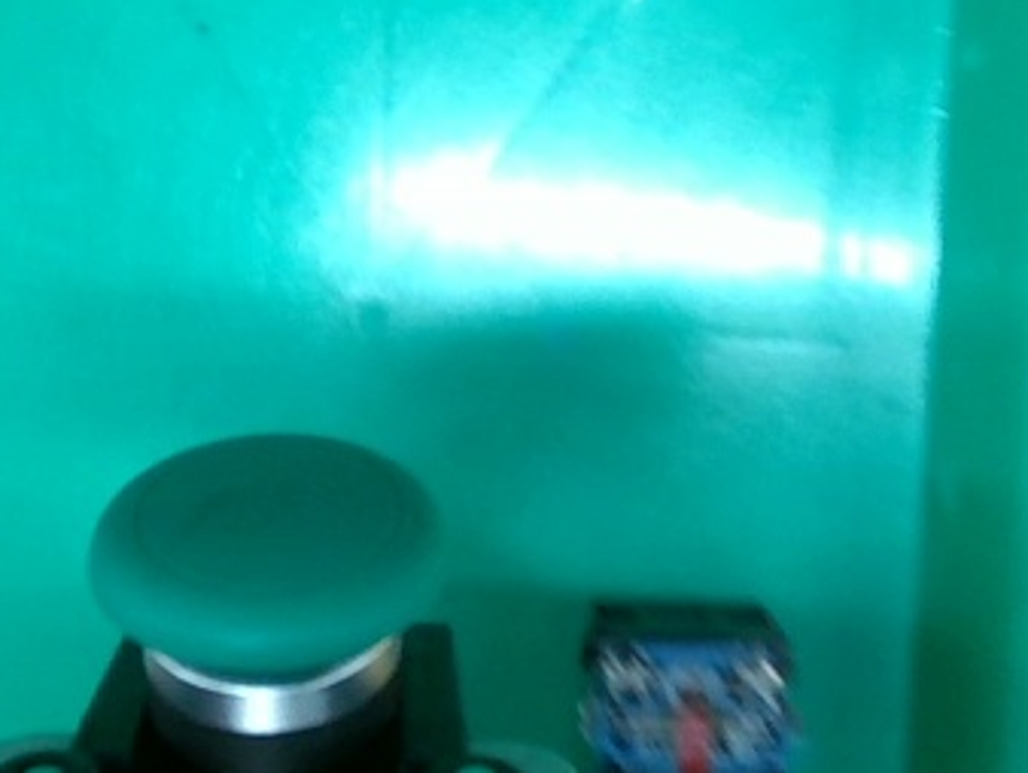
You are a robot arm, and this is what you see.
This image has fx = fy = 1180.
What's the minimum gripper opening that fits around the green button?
About 1.5 in, judging by the image.
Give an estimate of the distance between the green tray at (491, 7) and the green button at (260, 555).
Around 5.4 in, point to point.
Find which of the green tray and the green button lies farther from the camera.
The green tray is the more distant one.
